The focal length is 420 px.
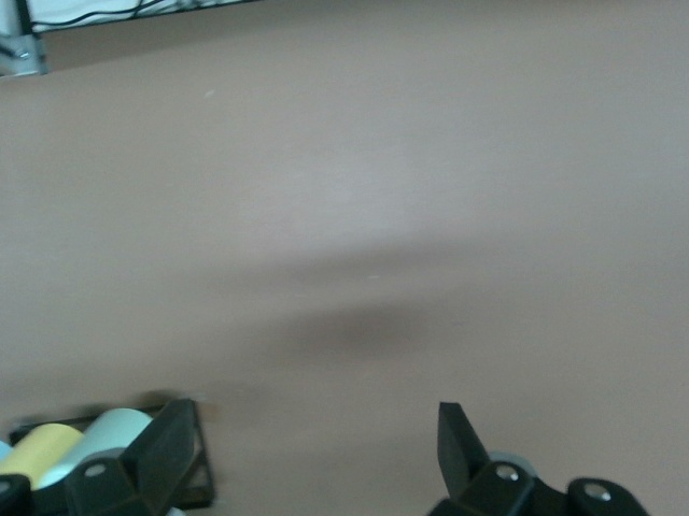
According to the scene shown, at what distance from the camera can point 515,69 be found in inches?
17.84

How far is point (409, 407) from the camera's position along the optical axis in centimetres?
49.5

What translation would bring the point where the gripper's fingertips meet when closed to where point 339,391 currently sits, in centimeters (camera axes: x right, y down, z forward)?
(0.2, 9.8, 33.1)

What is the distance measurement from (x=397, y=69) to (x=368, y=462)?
46.0 centimetres

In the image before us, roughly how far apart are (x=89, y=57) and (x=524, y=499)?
568 mm

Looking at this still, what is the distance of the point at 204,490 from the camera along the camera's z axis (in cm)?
50.4

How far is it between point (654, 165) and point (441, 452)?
0.48m

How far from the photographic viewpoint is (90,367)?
0.50 meters

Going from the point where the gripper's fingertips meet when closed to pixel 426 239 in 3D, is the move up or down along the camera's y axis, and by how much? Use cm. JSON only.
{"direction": "up", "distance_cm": 8.3}

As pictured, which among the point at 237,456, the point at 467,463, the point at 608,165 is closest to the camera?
the point at 467,463

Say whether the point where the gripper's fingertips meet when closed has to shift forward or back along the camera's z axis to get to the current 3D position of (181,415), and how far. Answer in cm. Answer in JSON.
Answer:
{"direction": "back", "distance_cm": 2.6}

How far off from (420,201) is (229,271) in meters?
0.23

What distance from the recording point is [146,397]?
1.641 feet

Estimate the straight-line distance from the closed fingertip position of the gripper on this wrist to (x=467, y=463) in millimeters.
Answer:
67

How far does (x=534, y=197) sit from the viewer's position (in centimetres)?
46.7

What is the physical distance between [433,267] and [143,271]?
337 mm

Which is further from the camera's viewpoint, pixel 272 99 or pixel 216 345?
pixel 216 345

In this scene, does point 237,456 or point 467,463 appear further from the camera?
point 237,456

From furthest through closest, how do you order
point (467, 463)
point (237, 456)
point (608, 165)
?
point (237, 456), point (608, 165), point (467, 463)

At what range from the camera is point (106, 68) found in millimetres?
463

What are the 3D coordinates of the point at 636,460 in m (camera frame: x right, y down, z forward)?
(0.347, 0.242, 0.495)

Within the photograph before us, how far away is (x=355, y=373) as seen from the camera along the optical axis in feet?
1.61

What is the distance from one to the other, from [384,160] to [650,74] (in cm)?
30.4

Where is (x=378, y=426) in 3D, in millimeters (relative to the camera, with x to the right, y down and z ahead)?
(37, 200, 498)

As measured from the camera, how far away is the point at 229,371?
495 millimetres

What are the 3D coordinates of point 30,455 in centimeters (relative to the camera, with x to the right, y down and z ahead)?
(-30.0, 18.6, 39.1)
